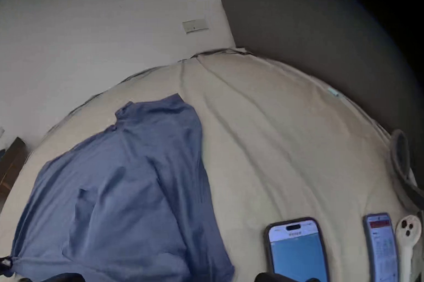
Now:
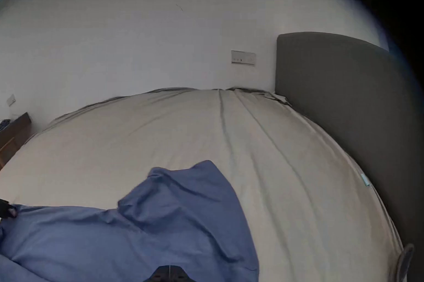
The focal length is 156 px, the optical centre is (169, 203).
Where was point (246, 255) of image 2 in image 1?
[195, 156]
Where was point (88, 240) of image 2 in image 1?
[84, 190]
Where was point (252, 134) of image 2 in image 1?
[205, 83]
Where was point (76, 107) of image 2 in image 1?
[61, 116]
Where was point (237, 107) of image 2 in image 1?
[197, 68]
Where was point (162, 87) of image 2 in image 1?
[131, 74]
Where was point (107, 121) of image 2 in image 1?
[90, 116]
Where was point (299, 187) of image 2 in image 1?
[248, 104]
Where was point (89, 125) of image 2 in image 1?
[75, 125]
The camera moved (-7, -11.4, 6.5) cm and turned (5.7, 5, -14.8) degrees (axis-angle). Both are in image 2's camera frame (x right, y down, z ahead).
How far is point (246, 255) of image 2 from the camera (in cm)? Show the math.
Match in image 1: (195, 156)
Lens distortion: too large to triangulate
Estimated depth ≈ 19.3 cm
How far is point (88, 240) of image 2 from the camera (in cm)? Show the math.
Match in image 1: (84, 190)
Lens distortion: too large to triangulate
Estimated depth ≈ 24.2 cm
